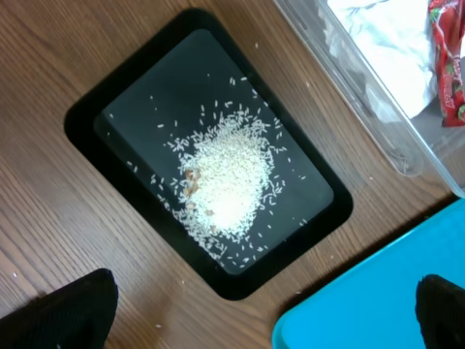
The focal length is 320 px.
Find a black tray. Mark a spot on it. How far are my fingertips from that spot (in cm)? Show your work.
Where the fingertips would meet: pixel (266, 287), depth ≈ 9.5 cm
Black tray: pixel (154, 92), depth ≈ 34.3 cm
Ahead = object depth - fingertip depth = 34.3 - 9.5 = 24.8 cm
Right of the fingertips ≈ -12.5 cm
Down from the fingertips ≈ -12.5 cm
Total distance = sqrt(ahead^2 + right^2 + down^2) = sqrt(24.8^2 + (-12.5)^2 + (-12.5)^2) = 30.5 cm
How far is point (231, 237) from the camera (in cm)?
38.5
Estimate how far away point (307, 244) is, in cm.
38.7
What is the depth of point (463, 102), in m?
0.312
